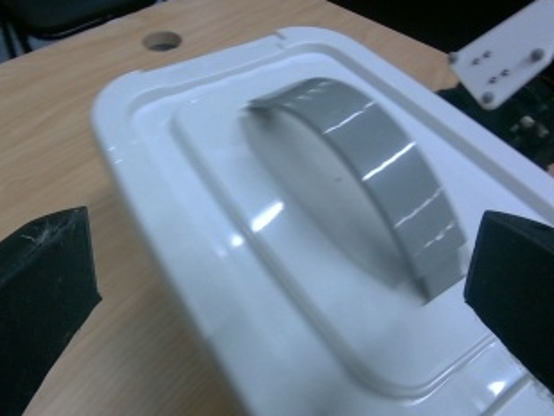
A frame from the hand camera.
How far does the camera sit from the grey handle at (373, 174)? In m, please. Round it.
0.13 meters
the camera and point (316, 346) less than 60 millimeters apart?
no
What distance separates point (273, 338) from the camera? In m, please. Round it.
0.13 meters
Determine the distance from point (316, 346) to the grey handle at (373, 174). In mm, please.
61 millimeters
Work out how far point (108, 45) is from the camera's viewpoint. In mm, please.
468 millimeters
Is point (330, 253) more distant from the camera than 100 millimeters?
yes
